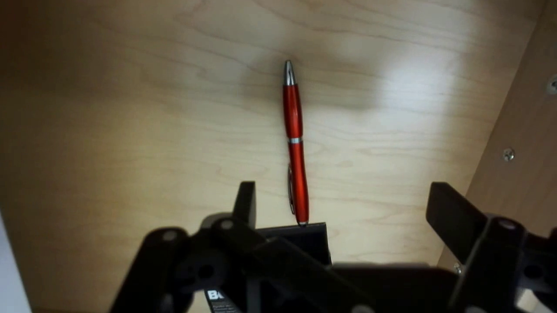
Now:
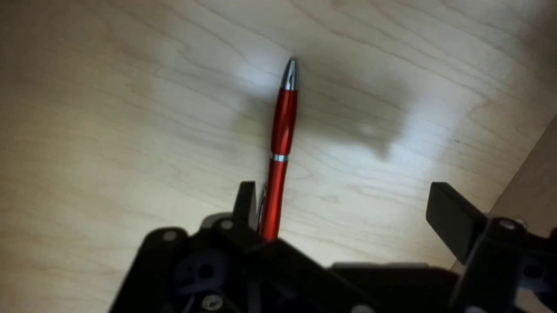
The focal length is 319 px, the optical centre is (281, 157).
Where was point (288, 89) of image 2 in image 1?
[289, 85]
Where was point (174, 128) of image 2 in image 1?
[208, 135]
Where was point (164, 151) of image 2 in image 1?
[204, 154]
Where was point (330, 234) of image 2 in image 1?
[352, 193]
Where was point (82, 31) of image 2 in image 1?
[124, 77]
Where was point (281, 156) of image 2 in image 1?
[296, 139]
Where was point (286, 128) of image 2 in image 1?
[295, 116]
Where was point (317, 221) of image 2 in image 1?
[339, 184]
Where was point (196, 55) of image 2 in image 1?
[212, 74]
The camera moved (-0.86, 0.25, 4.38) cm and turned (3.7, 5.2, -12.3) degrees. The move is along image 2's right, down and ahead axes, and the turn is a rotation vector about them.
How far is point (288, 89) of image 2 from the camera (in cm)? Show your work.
In image 1: (289, 85)
Lens distortion: small
Without the rotation = (289, 85) rotated by (-3.7, -5.2, 12.3) degrees = (273, 106)
Shift in y = 106 - 89 = 17 px
Pixels from centre = 106 - 157 = -51 px
Depth = (focal length * move down - pixels from centre * move ahead) / shift = (319 * 0.25 - (-51) * 4.38) / 17 = (79.75 - (-223.38)) / 17 = 303.13 / 17 = 17.8 cm
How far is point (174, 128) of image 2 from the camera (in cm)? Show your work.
In image 1: (208, 135)
Lens distortion: small
Without the rotation = (208, 135) rotated by (-3.7, -5.2, 12.3) degrees = (182, 137)
Shift in y = 137 - 128 = 9 px, too small to triangulate
Depth ≈ 19.6 cm
